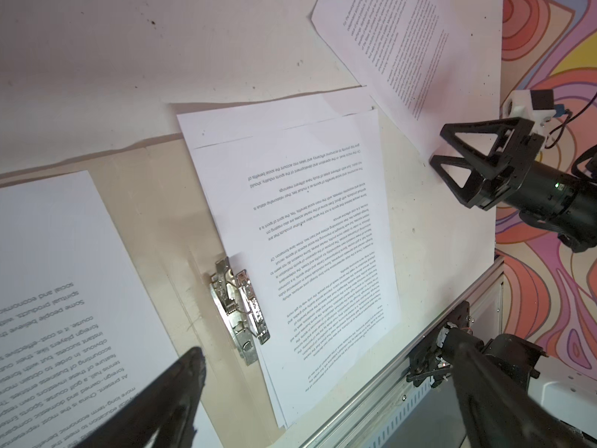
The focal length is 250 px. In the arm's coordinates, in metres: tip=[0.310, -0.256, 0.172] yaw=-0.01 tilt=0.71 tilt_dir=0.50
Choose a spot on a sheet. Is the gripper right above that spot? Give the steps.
Sheet: at (298, 209)
Where the gripper would land: (214, 262)
Error right in the picture ≈ 0.086 m
Error up in the picture ≈ 0.038 m
Picture right, in the arm's axes = (cos(yaw), sin(yaw)) = (cos(-0.01), sin(-0.01)) = (1.000, -0.010)
Picture up, in the arm's axes = (-sin(yaw), cos(yaw)) = (0.010, 1.000)
Move = error right × picture right + error up × picture up = 0.086 × (1.000, -0.010) + 0.038 × (0.010, 1.000) = (0.086, 0.037) m
Target = tip + move = (0.310, -0.256) + (0.086, 0.037) = (0.396, -0.219) m
Distance to move = √(0.086² + 0.037²) = 0.094 m
Lined up (within 0.02 m)? 0.094 ≥ 0.02, so no
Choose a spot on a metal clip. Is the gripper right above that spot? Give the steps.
Metal clip: at (231, 288)
Where the gripper would land: (214, 262)
Error right in the picture ≈ 0.013 m
Error up in the picture ≈ -0.026 m
Picture right, in the arm's axes = (cos(yaw), sin(yaw)) = (cos(-0.01), sin(-0.01)) = (1.000, -0.010)
Picture up, in the arm's axes = (-sin(yaw), cos(yaw)) = (0.010, 1.000)
Move = error right × picture right + error up × picture up = 0.013 × (1.000, -0.010) + (-0.026) × (0.010, 1.000) = (0.013, -0.026) m
Target = tip + move = (0.310, -0.256) + (0.013, -0.026) = (0.323, -0.282) m
Distance to move = √(0.013² + (-0.026)²) = 0.029 m
Lined up (within 0.02 m)? 0.029 ≥ 0.02, so no
